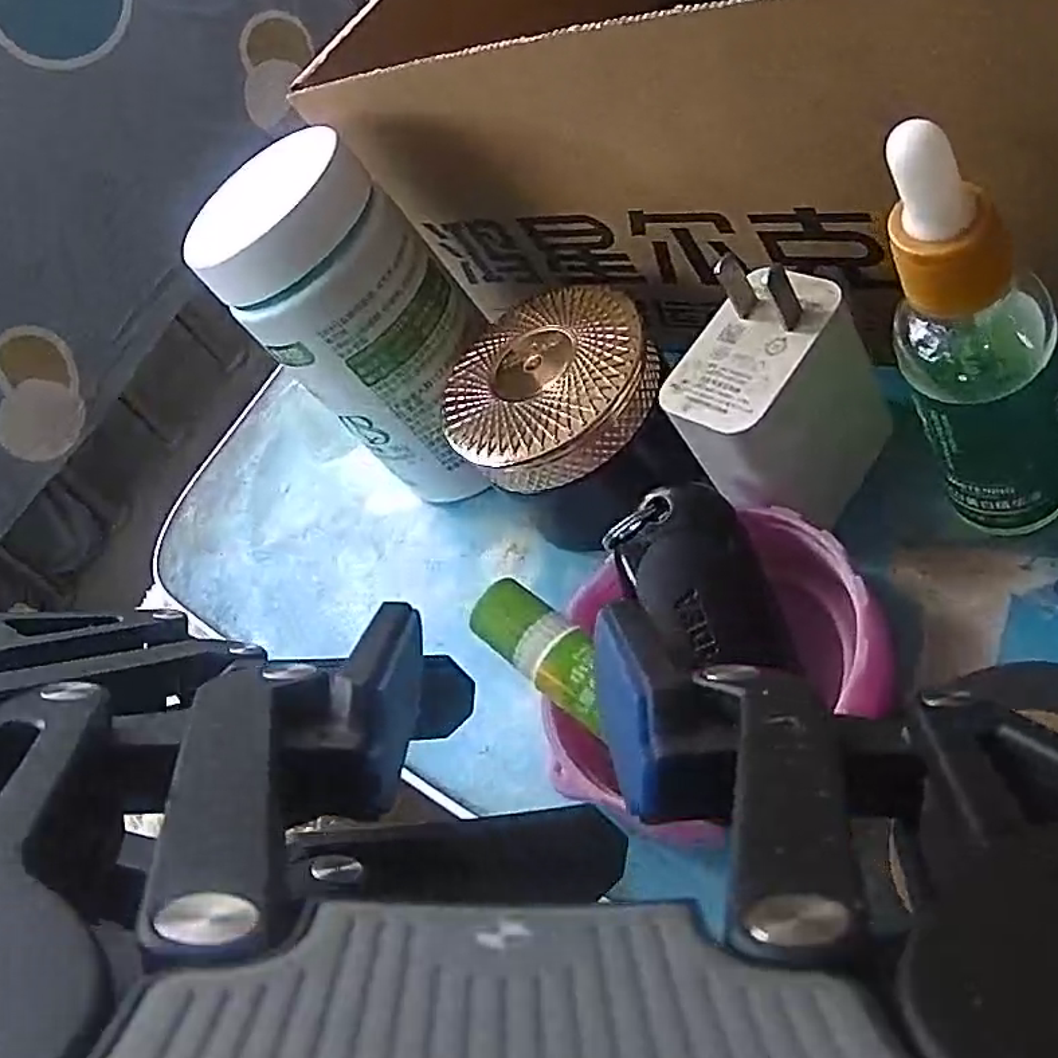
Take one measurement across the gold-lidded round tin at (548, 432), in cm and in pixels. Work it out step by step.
Actual size ≈ 5.3 cm
Endpoints: (487, 476), (658, 355)
Size in the image = √((658 - 487)² + (476 - 355)²) = 209 px
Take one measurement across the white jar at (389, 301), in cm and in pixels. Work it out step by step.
Actual size ≈ 5.0 cm
Endpoints: (304, 382), (436, 258)
Size in the image = √((436 - 304)² + (382 - 258)²) = 181 px
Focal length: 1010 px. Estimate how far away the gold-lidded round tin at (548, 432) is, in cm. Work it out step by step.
Depth = focal length × actual size / size in the image = 1010 × 5.3 / 209 = 25.6 cm
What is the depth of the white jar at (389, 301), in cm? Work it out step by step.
Depth = focal length × actual size / size in the image = 1010 × 5.0 / 181 = 27.9 cm
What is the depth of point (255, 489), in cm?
38.6
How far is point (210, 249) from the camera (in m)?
0.26
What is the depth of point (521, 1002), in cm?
5.0
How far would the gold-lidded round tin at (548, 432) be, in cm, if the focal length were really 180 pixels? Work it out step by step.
Depth = focal length × actual size / size in the image = 180 × 5.3 / 209 = 4.6 cm
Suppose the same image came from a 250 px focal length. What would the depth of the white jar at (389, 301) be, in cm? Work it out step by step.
Depth = focal length × actual size / size in the image = 250 × 5.0 / 181 = 6.9 cm
